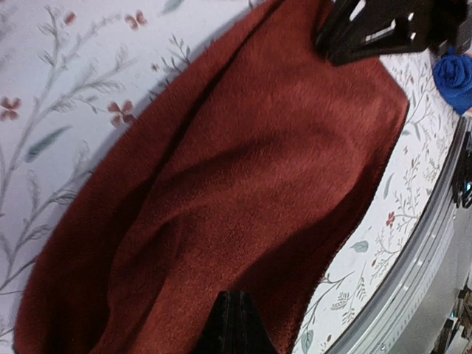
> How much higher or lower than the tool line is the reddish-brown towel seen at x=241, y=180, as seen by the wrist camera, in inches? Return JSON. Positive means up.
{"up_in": 1.1}
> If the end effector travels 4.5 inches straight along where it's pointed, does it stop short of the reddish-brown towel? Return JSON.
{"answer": false}
